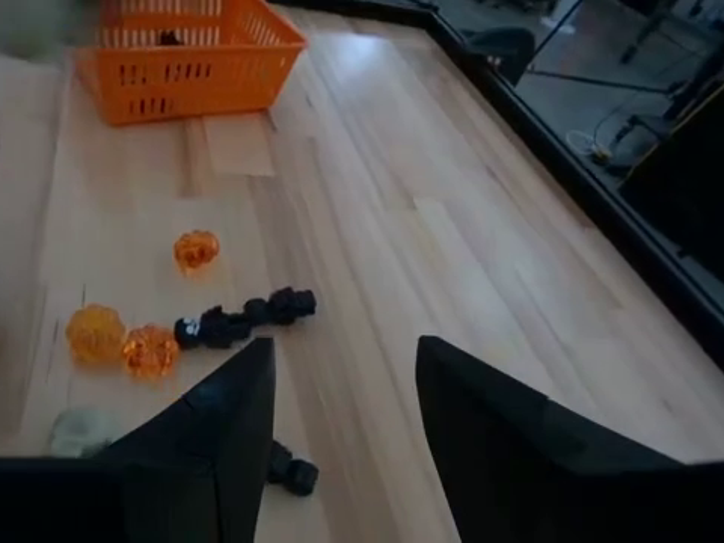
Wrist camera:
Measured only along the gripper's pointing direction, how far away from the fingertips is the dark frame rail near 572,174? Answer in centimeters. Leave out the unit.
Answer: 31.1
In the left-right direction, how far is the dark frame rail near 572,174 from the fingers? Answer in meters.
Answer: right by 0.215
